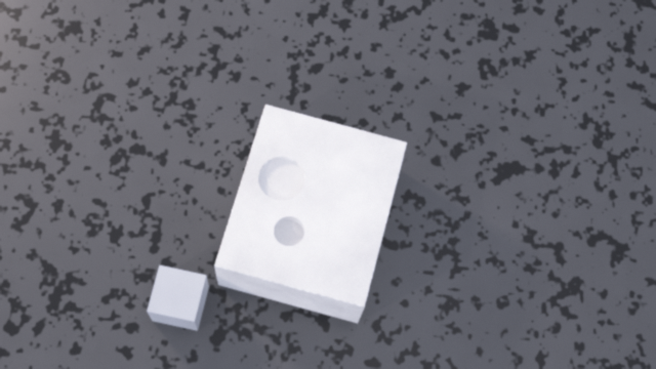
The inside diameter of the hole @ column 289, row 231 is 0.8 inches.
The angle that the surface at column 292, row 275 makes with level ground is 0 deg.
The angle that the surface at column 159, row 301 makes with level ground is 0 deg.
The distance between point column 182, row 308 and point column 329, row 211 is 4.8 inches.
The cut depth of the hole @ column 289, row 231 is 0.4 inches.
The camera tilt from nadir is 19 deg.
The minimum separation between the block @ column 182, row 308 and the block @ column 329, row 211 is 0.3 inches.
